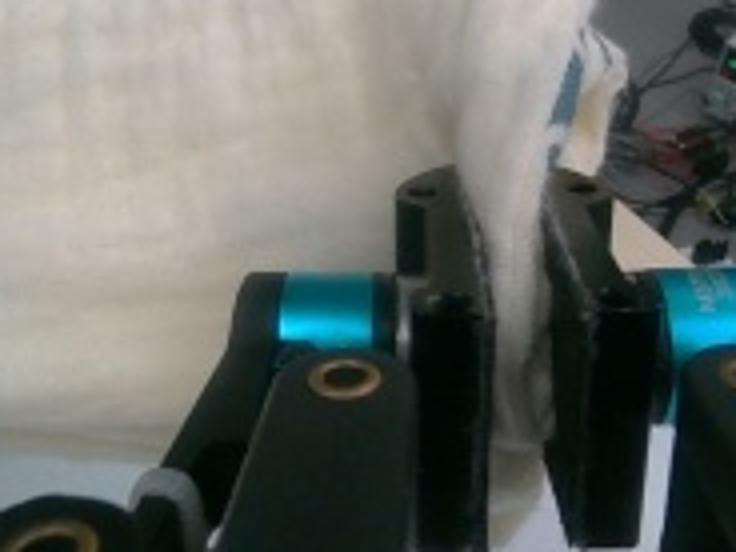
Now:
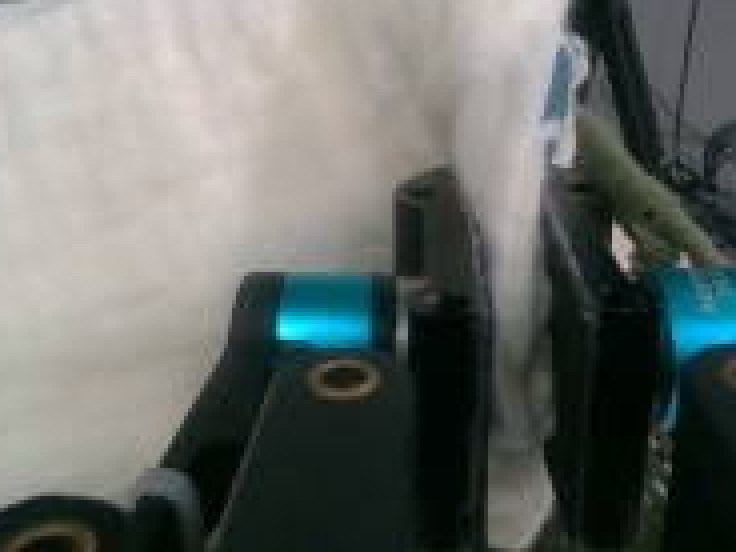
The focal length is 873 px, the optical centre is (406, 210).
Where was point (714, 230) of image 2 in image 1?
hidden
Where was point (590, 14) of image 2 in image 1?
out of view
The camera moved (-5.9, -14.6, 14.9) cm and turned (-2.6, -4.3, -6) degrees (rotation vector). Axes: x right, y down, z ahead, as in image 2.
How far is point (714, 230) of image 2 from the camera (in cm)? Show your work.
Match in image 1: hidden, so can't triangulate
Depth ≈ 131.1 cm
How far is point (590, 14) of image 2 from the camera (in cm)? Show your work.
Match in image 1: out of view, so can't triangulate
Depth ≈ 125.4 cm
